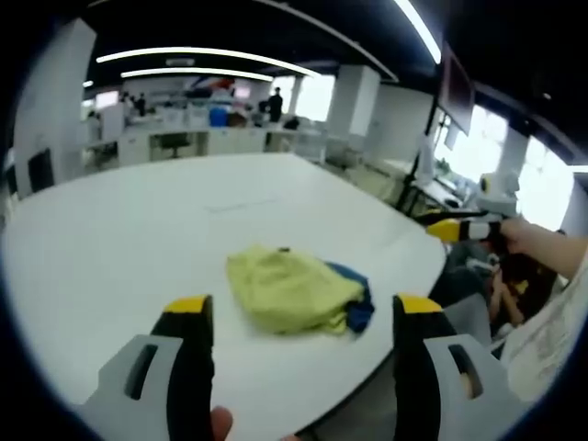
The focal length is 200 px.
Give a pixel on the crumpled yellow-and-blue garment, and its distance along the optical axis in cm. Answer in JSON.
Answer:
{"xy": [296, 289], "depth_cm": 30.8}

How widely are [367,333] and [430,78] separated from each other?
493.5 centimetres

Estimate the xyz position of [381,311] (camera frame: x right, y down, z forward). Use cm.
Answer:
(17.0, 20.7, 35.1)

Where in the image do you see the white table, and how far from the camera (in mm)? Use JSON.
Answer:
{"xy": [138, 231], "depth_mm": 388}

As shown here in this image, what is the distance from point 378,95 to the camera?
4.384 meters

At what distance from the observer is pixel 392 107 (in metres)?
4.195

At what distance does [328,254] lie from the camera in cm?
49.1

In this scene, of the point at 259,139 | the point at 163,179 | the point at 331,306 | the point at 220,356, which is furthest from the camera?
the point at 259,139

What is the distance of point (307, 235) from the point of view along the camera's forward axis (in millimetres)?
547

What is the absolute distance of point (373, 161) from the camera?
4.848 meters

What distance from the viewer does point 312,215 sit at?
65.5cm

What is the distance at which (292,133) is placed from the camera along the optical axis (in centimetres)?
267.2

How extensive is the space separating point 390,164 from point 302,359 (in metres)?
2.421

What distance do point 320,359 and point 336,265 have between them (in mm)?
216

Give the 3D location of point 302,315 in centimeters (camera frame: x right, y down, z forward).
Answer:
(0.2, 16.1, 28.1)

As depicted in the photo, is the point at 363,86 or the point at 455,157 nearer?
the point at 455,157

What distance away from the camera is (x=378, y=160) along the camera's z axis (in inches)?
190.63

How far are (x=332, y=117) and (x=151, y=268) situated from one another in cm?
484.8
